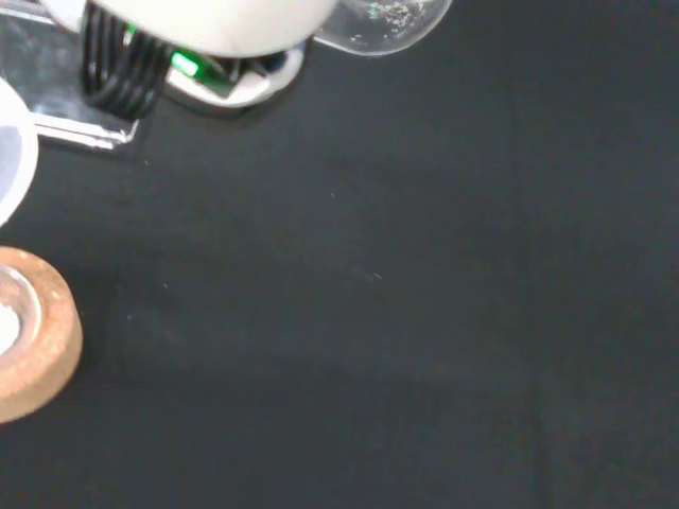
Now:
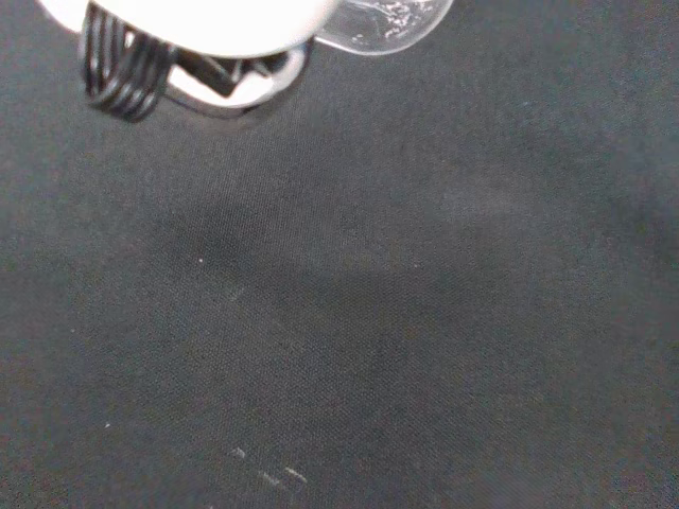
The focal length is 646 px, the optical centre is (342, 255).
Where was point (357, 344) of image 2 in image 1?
[402, 230]
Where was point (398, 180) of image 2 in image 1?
[417, 167]
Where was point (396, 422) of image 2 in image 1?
[419, 259]
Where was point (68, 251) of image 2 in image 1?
[274, 180]
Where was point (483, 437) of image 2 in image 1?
[453, 268]
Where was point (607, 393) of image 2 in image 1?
[502, 258]
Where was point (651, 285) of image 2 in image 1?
[522, 221]
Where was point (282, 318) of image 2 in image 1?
[370, 217]
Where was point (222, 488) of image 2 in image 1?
[350, 275]
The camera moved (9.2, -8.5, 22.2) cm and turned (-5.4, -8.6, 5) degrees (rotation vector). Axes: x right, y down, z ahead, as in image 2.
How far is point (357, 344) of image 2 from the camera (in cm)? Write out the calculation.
Same point in image 1: (402, 230)
Lens distortion: small
Corrected for the turn = (402, 230) rotated by (5.4, 8.6, -5) degrees = (498, 157)
Shift in y = 157 - 344 = -187 px
Pixels from centre = 157 - 255 = -98 px
Depth = (focal length · move down - pixels from centre · move ahead) / shift = (646 · (-8.5) - (-98) · 22.2) / (-187) = (-5491 - (-2175.6)) / (-187) = -3315.4 / (-187) = 17.7 cm
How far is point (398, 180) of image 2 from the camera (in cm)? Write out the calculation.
Same point in image 1: (417, 167)
Lens distortion: small
Corrected for the turn = (417, 167) rotated by (5.4, 8.6, -5) degrees = (509, 90)
Shift in x = 509 - 398 = 111 px
Pixels from centre = 509 - 342 = 167 px
Depth = (focal length · move right - pixels from centre · move ahead) / shift = (646 · 9.2 - 167 · 22.2) / 111 = (5943.2 - 3707.4) / 111 = 2235.8 / 111 = 20.1 cm
